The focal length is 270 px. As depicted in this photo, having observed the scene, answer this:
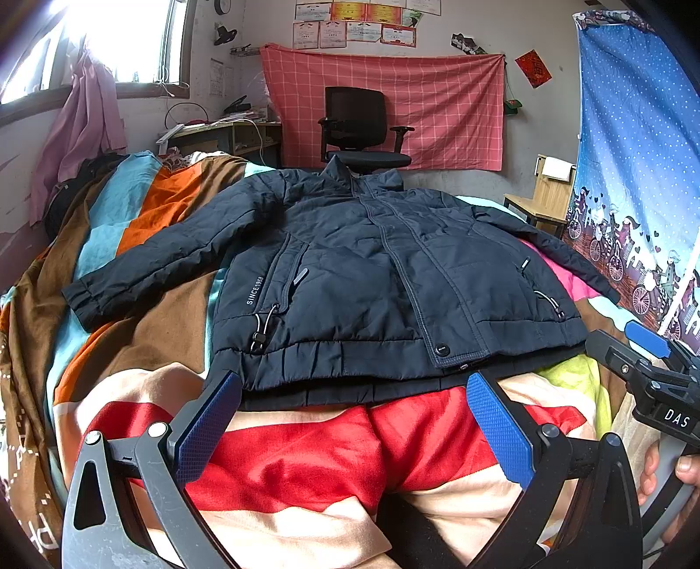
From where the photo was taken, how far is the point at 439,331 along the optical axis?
237 mm

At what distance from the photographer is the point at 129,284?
9.99 inches

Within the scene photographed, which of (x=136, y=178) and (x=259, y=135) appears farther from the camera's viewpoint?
(x=259, y=135)

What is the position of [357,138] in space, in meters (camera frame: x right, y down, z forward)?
(0.040, -1.092, 1.650)

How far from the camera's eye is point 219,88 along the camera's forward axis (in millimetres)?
1218

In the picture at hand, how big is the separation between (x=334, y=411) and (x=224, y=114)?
1.948 metres

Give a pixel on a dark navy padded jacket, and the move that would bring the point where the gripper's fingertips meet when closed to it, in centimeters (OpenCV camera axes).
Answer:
(350, 271), offset (-0.1, -5.9, 15.9)

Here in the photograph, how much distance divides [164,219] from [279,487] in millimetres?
553

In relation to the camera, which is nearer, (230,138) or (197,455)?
(197,455)

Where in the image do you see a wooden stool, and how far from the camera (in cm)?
[543,201], 123.5 cm

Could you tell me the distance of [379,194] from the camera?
62.0cm

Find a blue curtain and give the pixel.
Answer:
[634, 174]

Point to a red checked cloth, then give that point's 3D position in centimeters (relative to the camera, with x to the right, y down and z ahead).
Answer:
(393, 105), at (31.7, -141.1, 162.4)

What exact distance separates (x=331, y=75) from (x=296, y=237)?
6.076ft

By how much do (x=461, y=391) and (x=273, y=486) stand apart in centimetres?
16.9

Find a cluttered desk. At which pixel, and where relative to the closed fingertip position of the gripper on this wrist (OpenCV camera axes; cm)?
(223, 135), offset (-52.1, -68.1, 73.0)

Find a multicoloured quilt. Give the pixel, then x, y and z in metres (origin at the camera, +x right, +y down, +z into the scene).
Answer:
[306, 446], at (-0.032, 0.108, 0.166)

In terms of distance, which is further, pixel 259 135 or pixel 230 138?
pixel 259 135

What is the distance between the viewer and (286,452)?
0.159 m

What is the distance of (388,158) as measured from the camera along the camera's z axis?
1.445 meters

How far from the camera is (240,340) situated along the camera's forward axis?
8.59 inches

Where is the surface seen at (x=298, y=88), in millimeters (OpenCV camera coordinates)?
(-388, -1498, 1503)

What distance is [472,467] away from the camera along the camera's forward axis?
157 mm
